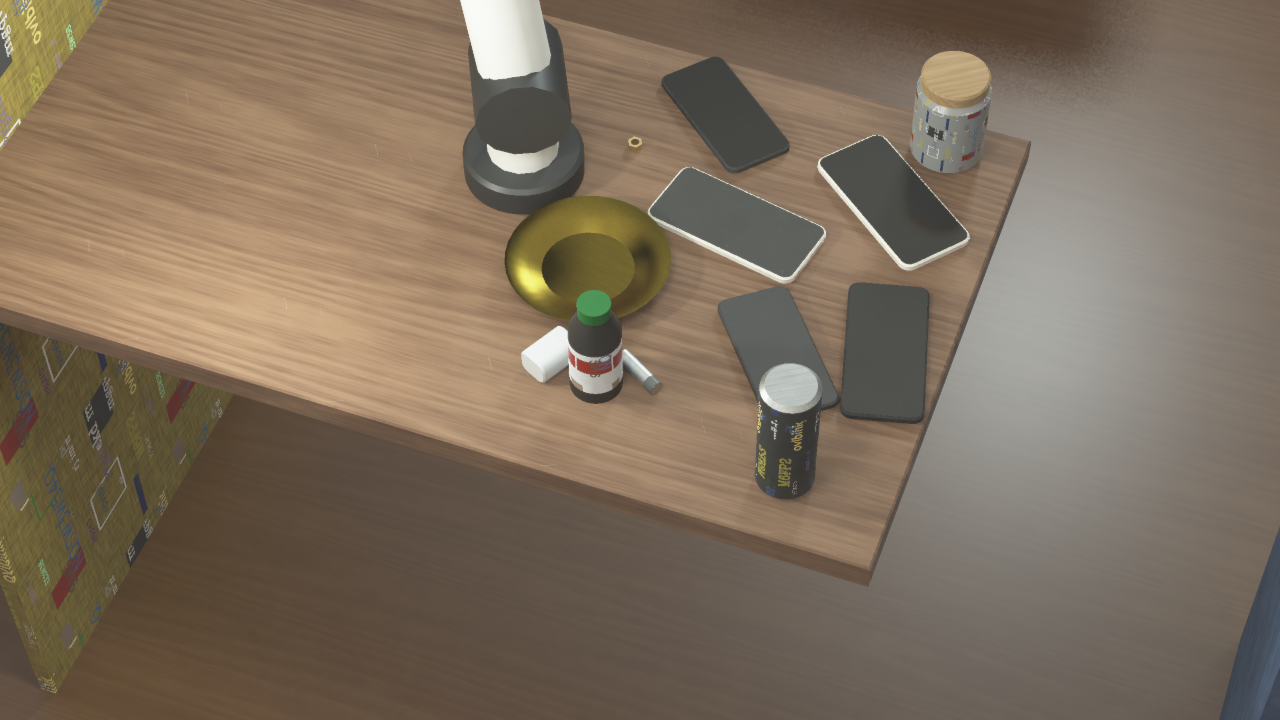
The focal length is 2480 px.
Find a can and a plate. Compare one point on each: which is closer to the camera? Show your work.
Can: pixel (787, 431), depth ≈ 208.7 cm
Plate: pixel (587, 255), depth ≈ 234.0 cm
Depths: 208.7 < 234.0
Closer to the camera: can
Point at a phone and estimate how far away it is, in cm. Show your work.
Position in the image: (737, 225)
Edges: (664, 190), (809, 258)
Apparent size = √((809 - 664)² + (258 - 190)²) = 160 px
Physical size ≈ 16.0 cm
Depth = focal length × physical size / apparent size = 2480 × 16.0 / 160 = 248.0 cm
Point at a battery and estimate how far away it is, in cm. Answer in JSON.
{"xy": [641, 373], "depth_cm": 224.1}
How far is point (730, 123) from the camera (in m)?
2.439
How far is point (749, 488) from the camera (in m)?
2.179
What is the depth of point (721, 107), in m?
2.453
